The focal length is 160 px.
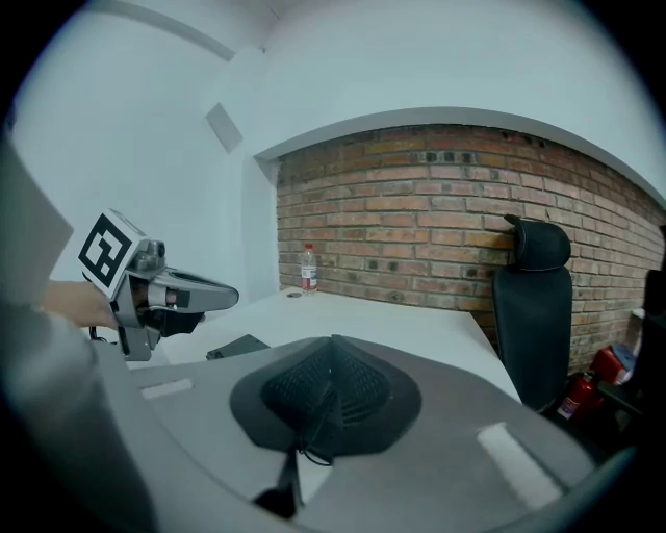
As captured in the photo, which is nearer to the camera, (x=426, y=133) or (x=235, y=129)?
(x=426, y=133)

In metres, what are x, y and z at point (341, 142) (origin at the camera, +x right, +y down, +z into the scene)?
(0.042, -0.520, 0.588)

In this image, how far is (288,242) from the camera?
78.2 centimetres

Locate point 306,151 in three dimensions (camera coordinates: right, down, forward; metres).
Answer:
(-0.124, -0.535, 0.669)

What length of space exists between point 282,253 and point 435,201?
72.7 centimetres

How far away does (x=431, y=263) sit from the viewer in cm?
51.2

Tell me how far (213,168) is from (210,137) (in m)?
0.17

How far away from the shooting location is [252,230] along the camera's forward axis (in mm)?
695

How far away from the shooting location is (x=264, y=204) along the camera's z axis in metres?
0.73

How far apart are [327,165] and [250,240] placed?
49.4 cm

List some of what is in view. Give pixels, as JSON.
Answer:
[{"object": "thin dark cable", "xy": [303, 449]}]

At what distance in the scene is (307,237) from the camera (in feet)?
2.39

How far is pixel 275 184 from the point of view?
2.531 feet

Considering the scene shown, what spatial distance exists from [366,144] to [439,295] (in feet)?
2.14

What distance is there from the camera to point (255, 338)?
1.101ft

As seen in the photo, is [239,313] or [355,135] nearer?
[239,313]

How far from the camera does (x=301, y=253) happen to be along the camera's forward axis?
2.476 ft

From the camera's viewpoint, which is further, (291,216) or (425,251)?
(291,216)
